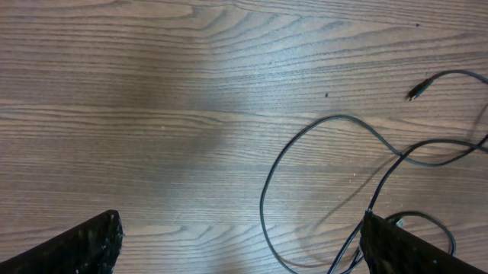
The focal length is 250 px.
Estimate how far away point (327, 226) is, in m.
0.372
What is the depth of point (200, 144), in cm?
32.5
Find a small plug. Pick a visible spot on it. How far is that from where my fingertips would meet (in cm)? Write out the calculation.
Where the fingertips would meet: at (242, 225), depth ≈ 9.5 cm
Small plug: at (414, 93), depth ≈ 34.0 cm
Ahead = object depth − fingertip depth = 34.0 − 9.5 = 24.5 cm
Right of the fingertips ≈ 23.6 cm
Down from the fingertips ≈ -9.4 cm
Total distance = √(ahead² + right² + down²) = √(24.5² + 23.6² + (-9.4)²) = 35.3 cm
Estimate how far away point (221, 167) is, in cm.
33.5
